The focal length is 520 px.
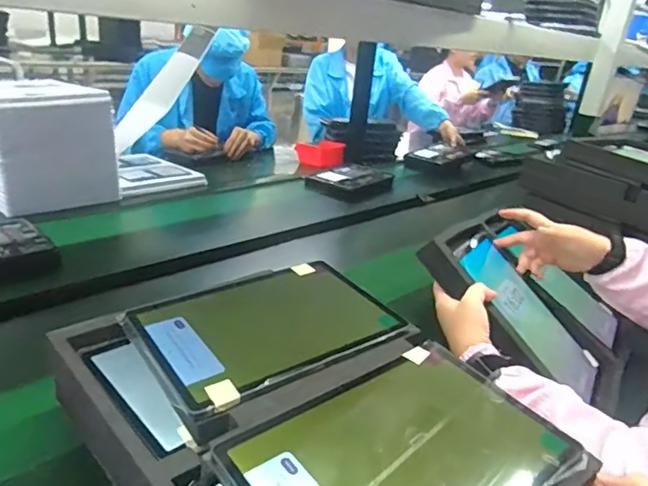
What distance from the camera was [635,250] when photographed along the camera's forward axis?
711 millimetres

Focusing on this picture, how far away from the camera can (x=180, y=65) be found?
4.068 feet

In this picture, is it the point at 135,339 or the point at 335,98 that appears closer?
the point at 135,339

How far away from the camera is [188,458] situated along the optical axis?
1.326 feet

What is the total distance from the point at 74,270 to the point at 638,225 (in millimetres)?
979

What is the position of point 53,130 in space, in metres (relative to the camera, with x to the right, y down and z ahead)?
(-0.538, -0.224, 1.019)

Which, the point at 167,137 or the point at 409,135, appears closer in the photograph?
the point at 167,137

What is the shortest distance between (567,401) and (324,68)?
5.795 ft

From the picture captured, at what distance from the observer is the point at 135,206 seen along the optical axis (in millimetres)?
1200

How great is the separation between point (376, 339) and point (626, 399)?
380 millimetres

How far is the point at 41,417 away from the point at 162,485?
0.242 meters

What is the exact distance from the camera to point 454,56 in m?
2.595

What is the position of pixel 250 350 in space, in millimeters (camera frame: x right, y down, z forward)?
(-81, 117, 566)

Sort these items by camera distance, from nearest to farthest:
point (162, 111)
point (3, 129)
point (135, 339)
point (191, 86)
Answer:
point (135, 339), point (3, 129), point (162, 111), point (191, 86)

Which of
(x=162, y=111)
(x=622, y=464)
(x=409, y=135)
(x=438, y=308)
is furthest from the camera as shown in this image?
(x=409, y=135)

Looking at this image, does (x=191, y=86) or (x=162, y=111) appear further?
(x=191, y=86)

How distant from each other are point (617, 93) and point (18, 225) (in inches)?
83.61

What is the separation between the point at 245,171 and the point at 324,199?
11.80 inches

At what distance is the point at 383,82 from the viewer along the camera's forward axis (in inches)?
82.94

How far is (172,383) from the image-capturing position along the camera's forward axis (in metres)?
0.447

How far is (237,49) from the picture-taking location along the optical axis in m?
1.423

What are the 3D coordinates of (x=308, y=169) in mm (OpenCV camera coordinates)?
(-50, -229, 1615)

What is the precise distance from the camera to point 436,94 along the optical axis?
239.1cm
